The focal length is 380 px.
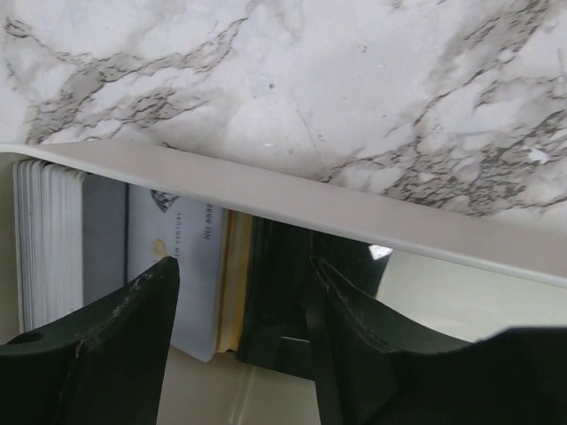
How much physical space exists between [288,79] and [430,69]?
6.3 centimetres

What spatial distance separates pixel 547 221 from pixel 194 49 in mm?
185

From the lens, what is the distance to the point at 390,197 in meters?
0.19

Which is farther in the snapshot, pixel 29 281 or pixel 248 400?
pixel 248 400

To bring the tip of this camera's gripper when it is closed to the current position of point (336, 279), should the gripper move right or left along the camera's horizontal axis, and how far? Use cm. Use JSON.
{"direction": "right", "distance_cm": 3.2}

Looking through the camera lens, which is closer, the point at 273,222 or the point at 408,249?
the point at 408,249

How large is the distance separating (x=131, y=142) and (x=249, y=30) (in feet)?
0.25

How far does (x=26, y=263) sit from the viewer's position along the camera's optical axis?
0.15 metres

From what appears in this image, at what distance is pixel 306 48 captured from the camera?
17.6cm

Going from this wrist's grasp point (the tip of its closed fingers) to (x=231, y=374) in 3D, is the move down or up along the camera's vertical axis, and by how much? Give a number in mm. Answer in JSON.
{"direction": "down", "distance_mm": 62}

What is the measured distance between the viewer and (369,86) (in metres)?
0.18

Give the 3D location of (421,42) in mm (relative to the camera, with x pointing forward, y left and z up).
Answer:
(172, -60, 74)

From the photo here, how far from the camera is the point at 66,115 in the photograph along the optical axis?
0.626 feet

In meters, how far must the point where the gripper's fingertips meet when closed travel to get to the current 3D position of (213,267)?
0.02

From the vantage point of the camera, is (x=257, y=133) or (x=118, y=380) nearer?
(x=118, y=380)

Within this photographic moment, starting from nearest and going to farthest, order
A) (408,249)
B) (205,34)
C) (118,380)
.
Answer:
(118,380) < (408,249) < (205,34)

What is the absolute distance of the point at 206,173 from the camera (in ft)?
0.46

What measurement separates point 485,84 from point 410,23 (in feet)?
0.14

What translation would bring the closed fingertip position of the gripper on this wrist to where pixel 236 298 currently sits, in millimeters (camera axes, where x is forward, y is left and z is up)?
(27, 6, -19)

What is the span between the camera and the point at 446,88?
0.575 ft

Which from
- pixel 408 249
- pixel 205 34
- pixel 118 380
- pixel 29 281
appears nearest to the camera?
pixel 118 380

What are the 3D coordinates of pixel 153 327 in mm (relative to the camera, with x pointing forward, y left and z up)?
(110, 38, -34)

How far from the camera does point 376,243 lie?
4.17 inches

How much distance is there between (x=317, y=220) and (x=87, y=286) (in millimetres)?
104

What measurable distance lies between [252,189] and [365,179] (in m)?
0.08

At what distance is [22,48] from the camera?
185 mm

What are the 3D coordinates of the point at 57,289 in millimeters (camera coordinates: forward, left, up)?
(149, 92, -31)
